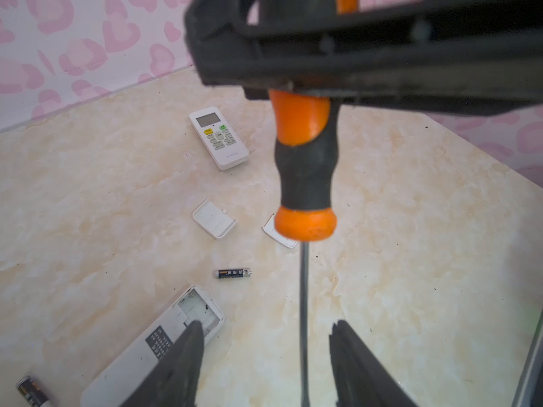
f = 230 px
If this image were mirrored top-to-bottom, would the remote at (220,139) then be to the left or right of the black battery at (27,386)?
Right.
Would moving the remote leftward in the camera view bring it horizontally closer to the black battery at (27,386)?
Yes.
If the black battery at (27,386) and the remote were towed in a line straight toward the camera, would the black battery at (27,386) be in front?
Yes.
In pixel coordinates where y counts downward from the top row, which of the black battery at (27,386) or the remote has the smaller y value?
The remote.
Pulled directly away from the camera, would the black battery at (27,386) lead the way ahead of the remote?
No.
